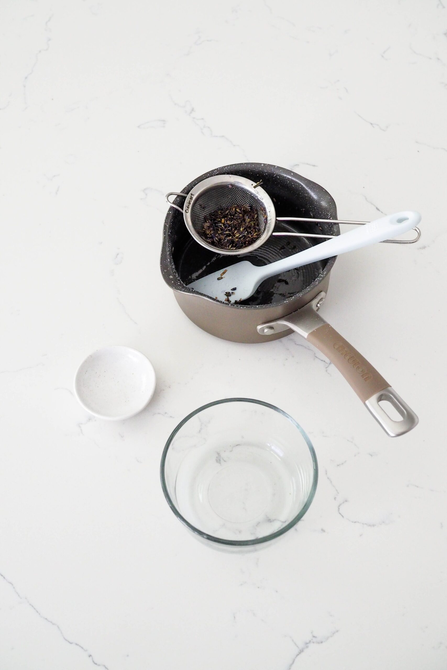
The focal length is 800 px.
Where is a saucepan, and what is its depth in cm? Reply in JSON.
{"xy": [281, 289], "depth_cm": 76.1}
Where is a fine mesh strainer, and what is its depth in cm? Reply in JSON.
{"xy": [253, 198], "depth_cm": 75.3}
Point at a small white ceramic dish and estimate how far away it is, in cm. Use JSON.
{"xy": [114, 383], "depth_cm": 74.4}
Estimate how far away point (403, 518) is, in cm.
69.9
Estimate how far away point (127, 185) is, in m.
0.841
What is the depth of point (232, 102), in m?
0.881
